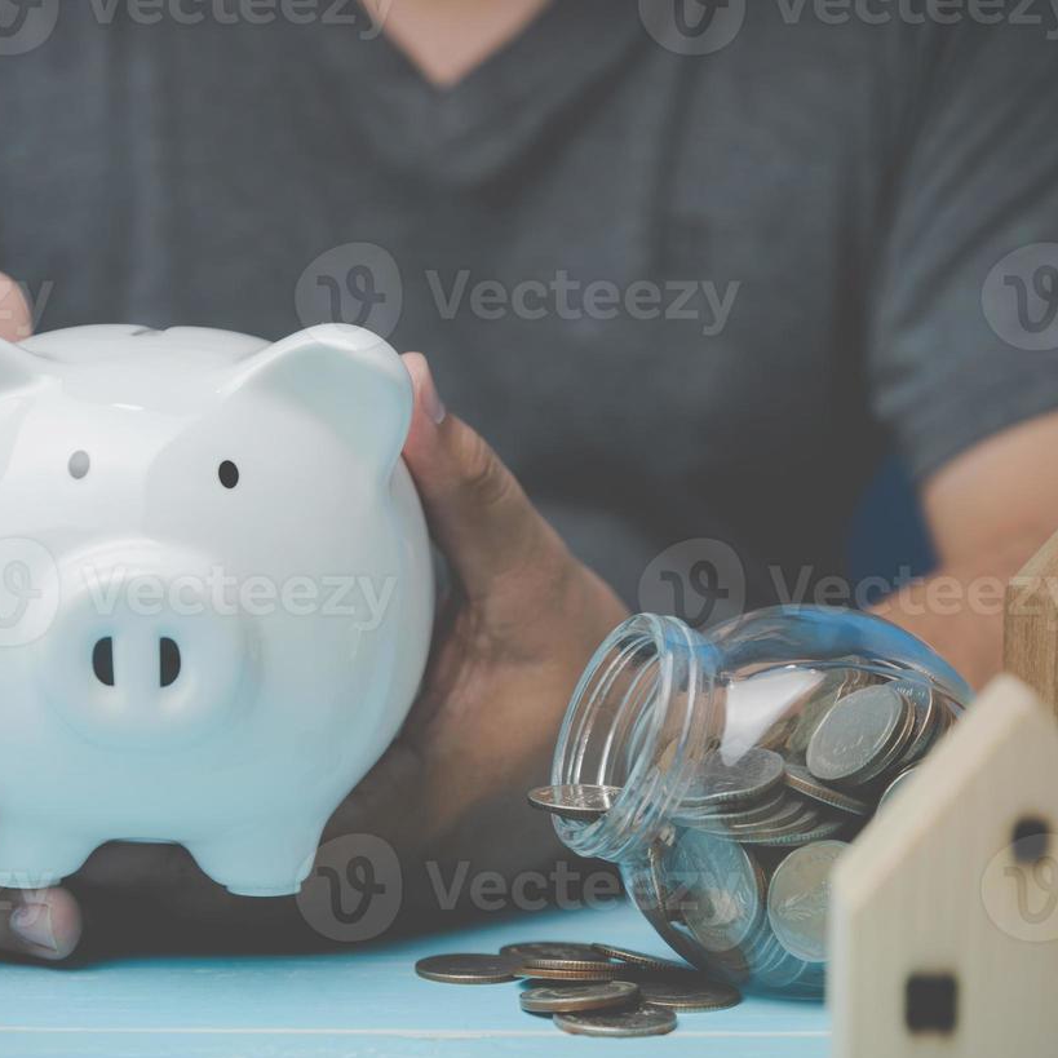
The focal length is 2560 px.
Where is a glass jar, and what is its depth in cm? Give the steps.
Location: (746, 773)
Opposite edges: (636, 902), (875, 618)
Size in pixels = √((875 − 636)² + (902 − 618)²) = 371 px
Physical size ≈ 7.7 cm
Depth = focal length × physical size ÷ size in pixels = 2560 × 7.7 ÷ 371 = 53.1 cm
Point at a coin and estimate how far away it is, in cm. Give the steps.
Location: (713, 890)
Opposite edges: (689, 832), (736, 947)
Size in pixels = √((736 − 689)² + (947 − 832)²) = 124 px
Physical size ≈ 2.6 cm
Depth = focal length × physical size ÷ size in pixels = 2560 × 2.6 ÷ 124 = 53.7 cm
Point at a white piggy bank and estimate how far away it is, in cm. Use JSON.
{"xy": [146, 581], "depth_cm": 49.5}
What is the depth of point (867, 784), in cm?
52.4
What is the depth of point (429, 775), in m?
0.58
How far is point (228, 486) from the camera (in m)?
0.51
